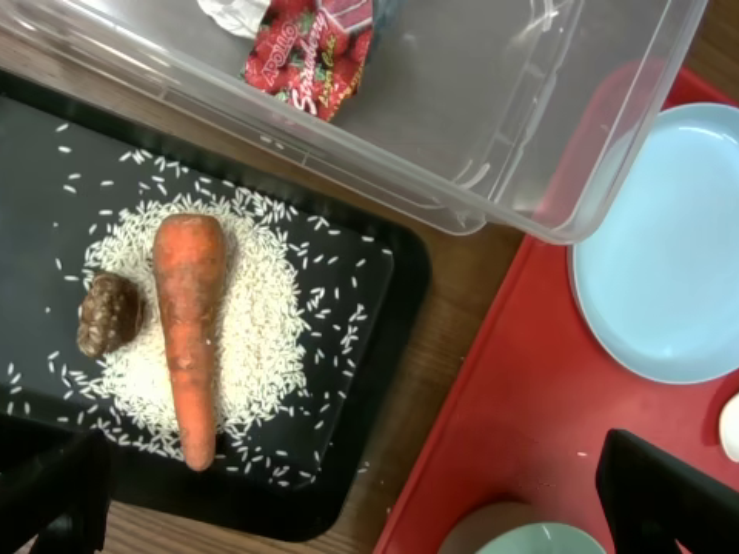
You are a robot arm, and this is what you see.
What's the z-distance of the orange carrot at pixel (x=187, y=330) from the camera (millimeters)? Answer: 257 mm
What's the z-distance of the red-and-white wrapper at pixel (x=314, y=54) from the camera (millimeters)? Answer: 259 mm
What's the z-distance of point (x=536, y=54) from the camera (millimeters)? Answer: 311 mm
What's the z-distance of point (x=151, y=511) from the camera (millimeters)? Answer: 292 mm
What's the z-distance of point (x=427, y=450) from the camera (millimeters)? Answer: 325 mm
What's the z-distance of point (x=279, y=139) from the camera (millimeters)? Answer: 281 mm
